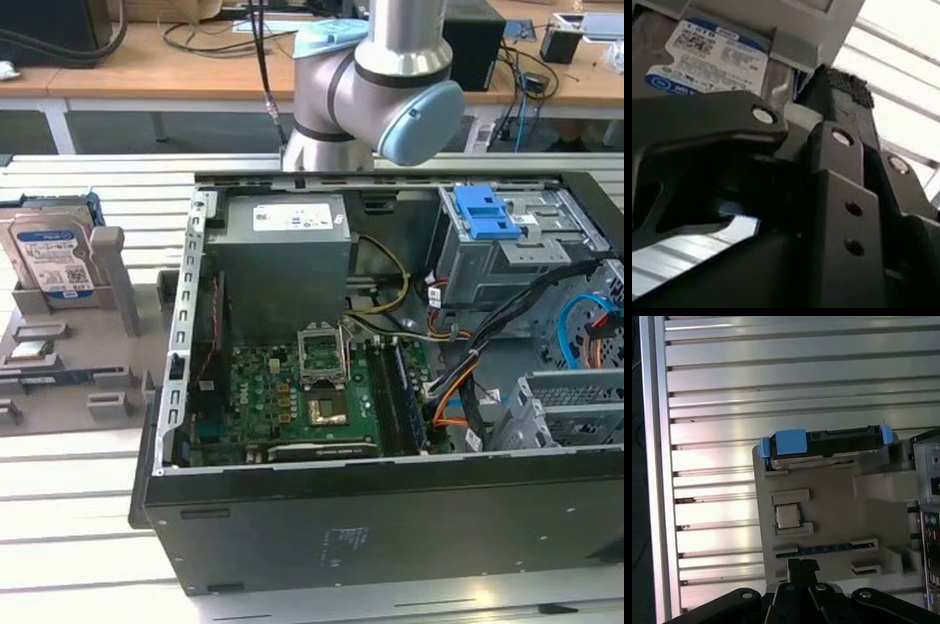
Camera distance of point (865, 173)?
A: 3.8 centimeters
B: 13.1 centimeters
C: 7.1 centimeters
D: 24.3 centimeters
B
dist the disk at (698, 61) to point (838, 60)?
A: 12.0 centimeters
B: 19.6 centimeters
A
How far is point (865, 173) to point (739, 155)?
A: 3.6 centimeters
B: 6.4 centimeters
A
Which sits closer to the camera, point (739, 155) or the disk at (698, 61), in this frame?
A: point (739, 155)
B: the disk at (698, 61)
A
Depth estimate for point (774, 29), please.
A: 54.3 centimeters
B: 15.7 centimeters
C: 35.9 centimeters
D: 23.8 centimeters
C
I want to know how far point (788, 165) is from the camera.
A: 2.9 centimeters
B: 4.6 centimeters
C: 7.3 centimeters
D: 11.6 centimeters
D
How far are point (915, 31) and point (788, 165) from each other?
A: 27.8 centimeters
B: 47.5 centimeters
A
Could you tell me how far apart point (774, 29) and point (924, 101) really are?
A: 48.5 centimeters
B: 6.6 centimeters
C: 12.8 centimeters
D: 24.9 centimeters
C
